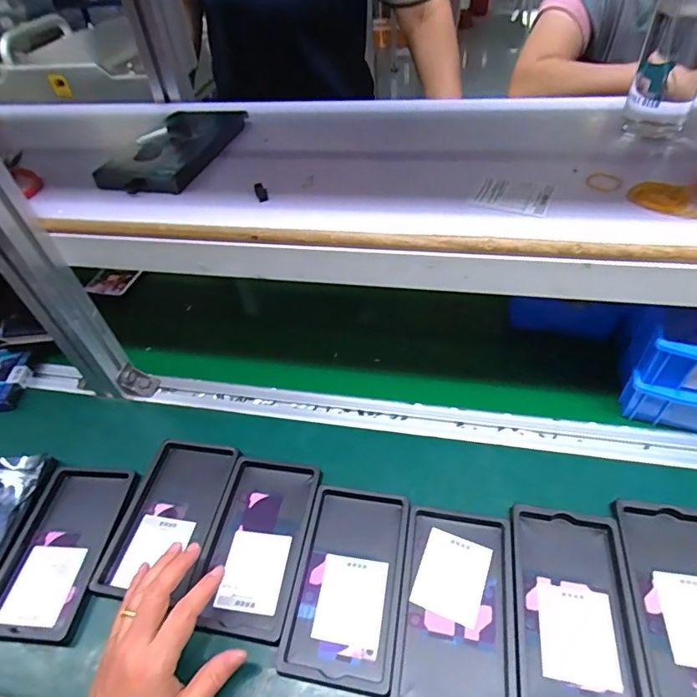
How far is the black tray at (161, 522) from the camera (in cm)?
47.2
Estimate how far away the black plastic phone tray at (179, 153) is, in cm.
52.0
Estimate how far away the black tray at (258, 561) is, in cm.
45.0
